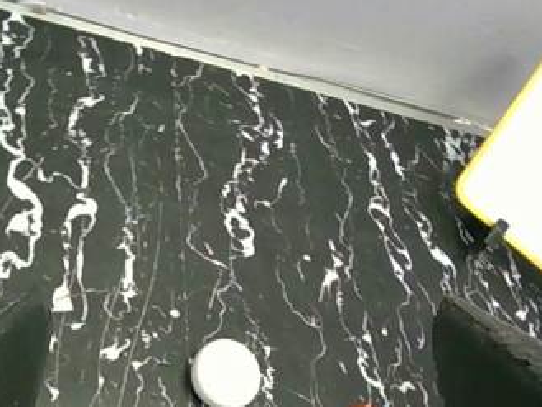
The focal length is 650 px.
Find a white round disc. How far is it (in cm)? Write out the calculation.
Position in the image: (226, 371)
Edge pixels: (191, 375), (261, 375)
Apparent size = 261 − 191 = 70 px
Physical size ≈ 4.9 cm
Distance = focal length × physical size / apparent size = 650 × 4.9 / 70 = 45.5 cm
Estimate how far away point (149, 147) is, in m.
0.529
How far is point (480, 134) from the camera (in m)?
0.766
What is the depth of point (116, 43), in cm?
56.8
